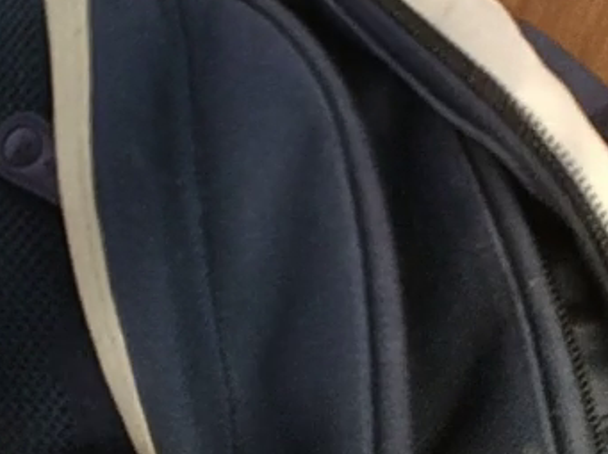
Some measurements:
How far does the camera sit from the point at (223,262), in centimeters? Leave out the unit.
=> 10.0
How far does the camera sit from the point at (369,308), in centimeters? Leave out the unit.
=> 8.8
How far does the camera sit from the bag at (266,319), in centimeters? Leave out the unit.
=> 9.5
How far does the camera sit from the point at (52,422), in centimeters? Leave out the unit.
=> 9.7
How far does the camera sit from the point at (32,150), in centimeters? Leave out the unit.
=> 10.5
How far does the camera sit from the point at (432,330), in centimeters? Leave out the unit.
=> 10.0
